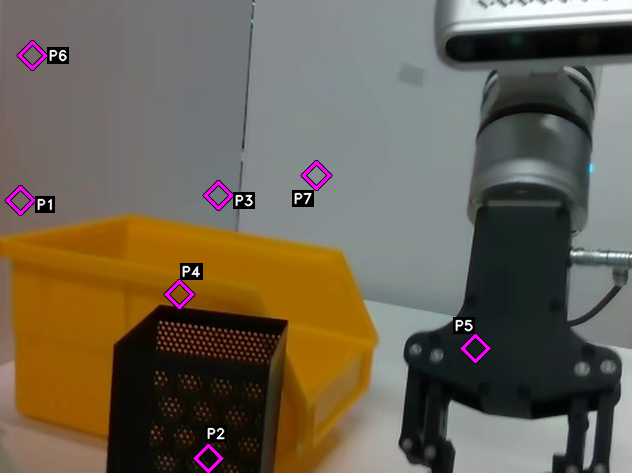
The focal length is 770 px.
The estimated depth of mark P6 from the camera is 23.2 in.
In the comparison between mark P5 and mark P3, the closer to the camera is mark P5.
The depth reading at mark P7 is 36.8 in.
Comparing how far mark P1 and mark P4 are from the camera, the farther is mark P1.
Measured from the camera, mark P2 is 13.9 in away.
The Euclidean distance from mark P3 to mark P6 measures 13.7 in.
